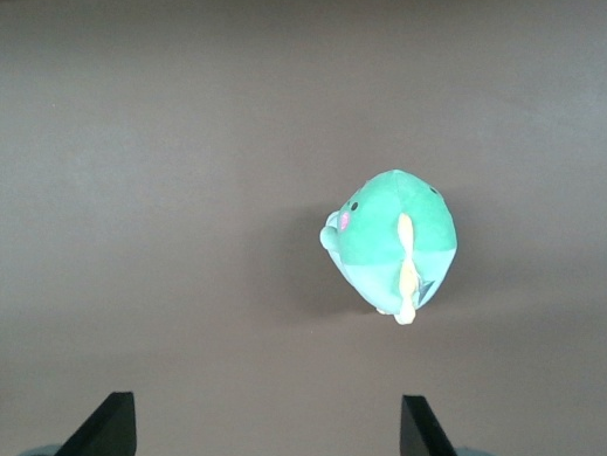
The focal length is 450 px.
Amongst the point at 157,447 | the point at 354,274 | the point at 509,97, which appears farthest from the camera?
the point at 157,447

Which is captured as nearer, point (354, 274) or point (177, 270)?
point (354, 274)

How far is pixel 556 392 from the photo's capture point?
0.55 meters

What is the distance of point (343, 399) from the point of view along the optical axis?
560mm

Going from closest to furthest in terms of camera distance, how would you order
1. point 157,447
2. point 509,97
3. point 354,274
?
point 354,274
point 509,97
point 157,447

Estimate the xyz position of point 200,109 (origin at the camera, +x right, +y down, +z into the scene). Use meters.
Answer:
(-0.123, -0.142, 0.546)

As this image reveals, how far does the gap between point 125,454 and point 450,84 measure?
0.51 metres

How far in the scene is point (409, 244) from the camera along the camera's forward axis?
1.191 ft

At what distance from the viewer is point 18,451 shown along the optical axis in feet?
1.91

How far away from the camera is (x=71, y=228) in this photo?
1.840 feet

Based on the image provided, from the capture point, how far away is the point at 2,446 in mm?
582

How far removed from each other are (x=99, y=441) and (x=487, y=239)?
19.88 inches

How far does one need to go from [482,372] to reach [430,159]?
0.27 meters

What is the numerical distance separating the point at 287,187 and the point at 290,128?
71 mm

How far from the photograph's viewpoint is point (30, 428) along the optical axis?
0.58 m

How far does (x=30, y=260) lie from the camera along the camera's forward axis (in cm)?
56.5

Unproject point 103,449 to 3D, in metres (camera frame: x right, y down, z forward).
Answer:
(-0.056, 0.062, 0.124)

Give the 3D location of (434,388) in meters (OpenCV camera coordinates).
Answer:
(0.163, 0.200, 0.555)

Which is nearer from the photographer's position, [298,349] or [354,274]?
[354,274]

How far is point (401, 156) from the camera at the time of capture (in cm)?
54.0

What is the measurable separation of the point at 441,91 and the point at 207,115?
0.28 meters

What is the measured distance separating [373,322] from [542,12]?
0.41m
